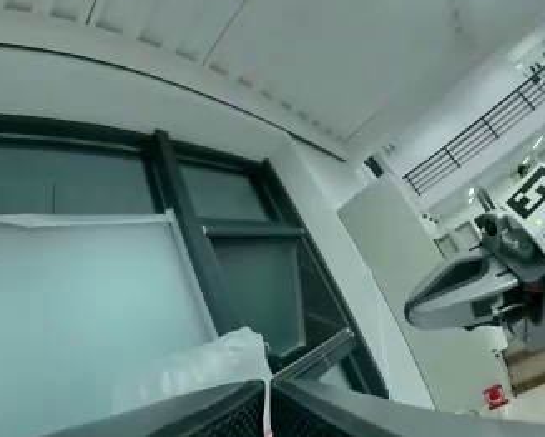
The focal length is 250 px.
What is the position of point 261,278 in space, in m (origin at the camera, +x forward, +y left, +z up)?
(1.428, 0.062, -0.348)

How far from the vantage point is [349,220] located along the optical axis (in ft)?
5.15

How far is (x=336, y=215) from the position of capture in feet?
5.34

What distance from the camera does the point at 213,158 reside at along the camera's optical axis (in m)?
1.71

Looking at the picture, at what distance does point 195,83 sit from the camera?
53.31 inches

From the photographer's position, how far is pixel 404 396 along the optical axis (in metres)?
1.19

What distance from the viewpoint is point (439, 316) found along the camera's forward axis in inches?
8.06

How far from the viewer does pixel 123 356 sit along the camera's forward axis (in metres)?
0.66

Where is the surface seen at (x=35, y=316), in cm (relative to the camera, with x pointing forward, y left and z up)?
(54.1, 72.3, -27.0)

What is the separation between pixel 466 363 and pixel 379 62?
7.525ft

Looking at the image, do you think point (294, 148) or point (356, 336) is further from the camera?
point (294, 148)

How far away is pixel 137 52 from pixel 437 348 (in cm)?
225.2

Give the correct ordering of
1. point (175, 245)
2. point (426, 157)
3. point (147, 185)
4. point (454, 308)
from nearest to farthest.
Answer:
point (454, 308) → point (175, 245) → point (147, 185) → point (426, 157)

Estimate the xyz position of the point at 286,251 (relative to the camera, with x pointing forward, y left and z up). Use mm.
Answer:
(1699, -98, -225)

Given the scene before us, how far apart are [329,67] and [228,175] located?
1.15m

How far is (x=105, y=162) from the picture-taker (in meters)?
1.18

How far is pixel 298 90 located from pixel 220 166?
2.883 feet

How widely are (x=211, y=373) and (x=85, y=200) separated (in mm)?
1085

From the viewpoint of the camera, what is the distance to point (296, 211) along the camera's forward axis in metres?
1.82

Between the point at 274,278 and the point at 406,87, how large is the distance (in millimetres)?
2356

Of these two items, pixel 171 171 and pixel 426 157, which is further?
pixel 426 157

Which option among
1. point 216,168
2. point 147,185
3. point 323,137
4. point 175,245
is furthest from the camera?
point 323,137
